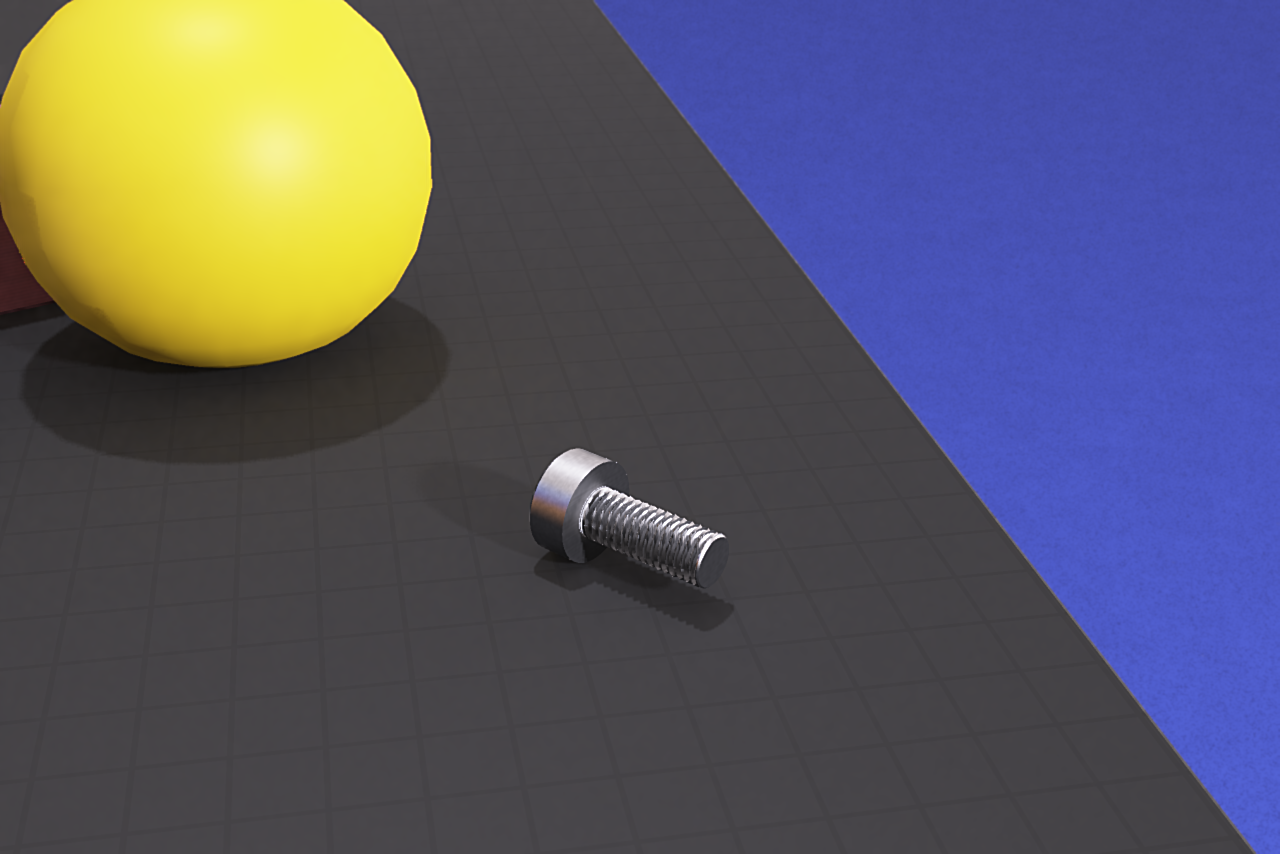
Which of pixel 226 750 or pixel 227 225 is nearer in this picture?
pixel 226 750

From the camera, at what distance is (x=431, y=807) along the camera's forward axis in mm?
177

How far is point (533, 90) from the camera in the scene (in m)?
0.433

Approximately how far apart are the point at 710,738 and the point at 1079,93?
3823 mm

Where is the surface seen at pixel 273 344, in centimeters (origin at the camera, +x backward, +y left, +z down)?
(-25.6, 6.0, -1.4)

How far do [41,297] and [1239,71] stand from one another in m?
4.141

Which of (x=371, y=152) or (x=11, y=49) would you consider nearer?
(x=371, y=152)

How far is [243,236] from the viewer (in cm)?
23.8

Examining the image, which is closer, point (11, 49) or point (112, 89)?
point (112, 89)

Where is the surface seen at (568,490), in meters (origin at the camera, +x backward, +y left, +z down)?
(-0.214, 0.010, 0.009)

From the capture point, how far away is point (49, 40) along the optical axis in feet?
0.802

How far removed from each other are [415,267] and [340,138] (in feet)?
0.248

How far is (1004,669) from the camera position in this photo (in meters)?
0.202

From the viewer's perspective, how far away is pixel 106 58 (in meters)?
0.236

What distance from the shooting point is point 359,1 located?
52.2 cm

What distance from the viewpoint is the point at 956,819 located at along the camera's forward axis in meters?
0.177

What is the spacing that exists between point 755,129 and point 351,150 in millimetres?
3266
